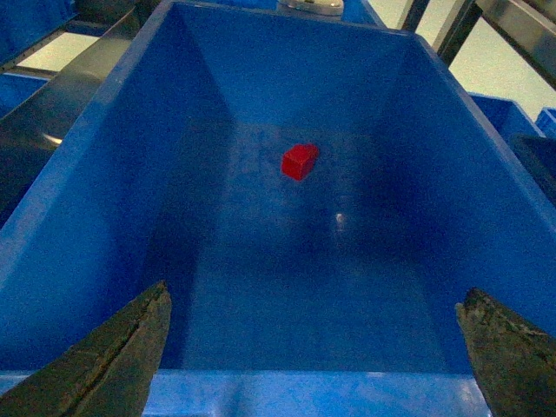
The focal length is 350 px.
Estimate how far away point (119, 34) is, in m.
0.736
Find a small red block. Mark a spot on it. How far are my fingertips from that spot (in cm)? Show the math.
Where the fingertips would meet: pixel (314, 294), depth ≈ 10.1 cm
Small red block: pixel (300, 162), depth ≈ 48.0 cm
Forward = object depth − fingertip depth = 48.0 − 10.1 = 37.9 cm
Right of the fingertips ≈ 1.4 cm
Down from the fingertips ≈ -9.8 cm
Distance = √(forward² + right² + down²) = √(37.9² + 1.4² + (-9.8)²) = 39.2 cm
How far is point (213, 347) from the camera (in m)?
0.327
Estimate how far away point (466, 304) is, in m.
0.098
